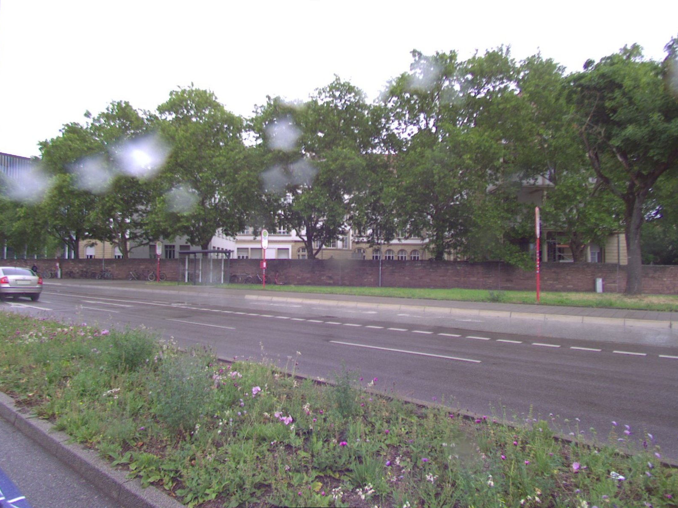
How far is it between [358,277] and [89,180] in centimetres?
2483

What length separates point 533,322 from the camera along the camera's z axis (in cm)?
1344

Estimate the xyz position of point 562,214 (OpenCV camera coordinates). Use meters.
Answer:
(15.54, -2.67, 30.41)

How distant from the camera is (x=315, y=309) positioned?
1668cm

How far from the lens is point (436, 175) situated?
28.4 meters

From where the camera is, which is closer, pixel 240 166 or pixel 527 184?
pixel 240 166

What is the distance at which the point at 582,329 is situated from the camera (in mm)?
12810

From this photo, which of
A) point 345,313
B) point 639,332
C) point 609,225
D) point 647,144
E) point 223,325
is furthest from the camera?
point 609,225

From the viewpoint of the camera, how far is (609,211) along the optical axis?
31.4m

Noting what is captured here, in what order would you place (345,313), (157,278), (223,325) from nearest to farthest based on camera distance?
(223,325)
(345,313)
(157,278)

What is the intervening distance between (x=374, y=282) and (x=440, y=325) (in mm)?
23744

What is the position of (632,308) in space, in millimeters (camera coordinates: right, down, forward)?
(9591, 1746, 14377)

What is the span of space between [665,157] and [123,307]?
21278 millimetres

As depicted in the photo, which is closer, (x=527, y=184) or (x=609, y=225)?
(x=609, y=225)

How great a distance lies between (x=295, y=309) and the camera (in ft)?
55.3

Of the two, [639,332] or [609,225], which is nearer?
[639,332]

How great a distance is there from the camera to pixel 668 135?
51.8ft

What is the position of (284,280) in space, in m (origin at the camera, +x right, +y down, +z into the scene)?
(-4.91, 2.32, 37.72)

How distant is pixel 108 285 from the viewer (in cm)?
3569

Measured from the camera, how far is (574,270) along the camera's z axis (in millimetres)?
34974

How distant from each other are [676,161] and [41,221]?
4696 cm

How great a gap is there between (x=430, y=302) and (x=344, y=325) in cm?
716

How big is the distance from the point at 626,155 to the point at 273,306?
56.5 ft
